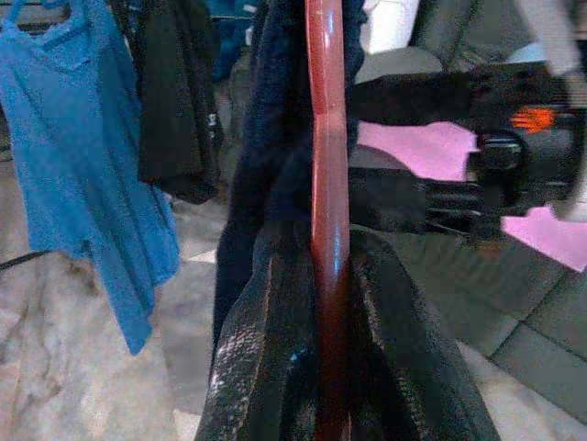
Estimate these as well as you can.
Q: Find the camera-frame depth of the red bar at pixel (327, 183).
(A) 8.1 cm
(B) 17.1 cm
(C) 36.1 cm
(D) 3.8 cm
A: (A) 8.1 cm
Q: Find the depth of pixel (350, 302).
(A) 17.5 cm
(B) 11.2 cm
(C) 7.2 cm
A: (C) 7.2 cm
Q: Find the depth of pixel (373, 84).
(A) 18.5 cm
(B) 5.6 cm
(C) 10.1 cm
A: (A) 18.5 cm
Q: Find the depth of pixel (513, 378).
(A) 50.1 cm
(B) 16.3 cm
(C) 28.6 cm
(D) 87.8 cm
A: (D) 87.8 cm
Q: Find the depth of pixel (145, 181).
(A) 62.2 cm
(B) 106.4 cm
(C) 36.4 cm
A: (A) 62.2 cm
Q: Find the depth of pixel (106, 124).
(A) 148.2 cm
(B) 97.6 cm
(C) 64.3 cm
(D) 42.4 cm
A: (C) 64.3 cm
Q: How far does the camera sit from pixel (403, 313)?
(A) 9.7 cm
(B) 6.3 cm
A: (B) 6.3 cm
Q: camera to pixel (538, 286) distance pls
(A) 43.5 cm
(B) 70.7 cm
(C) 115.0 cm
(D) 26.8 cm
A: (B) 70.7 cm
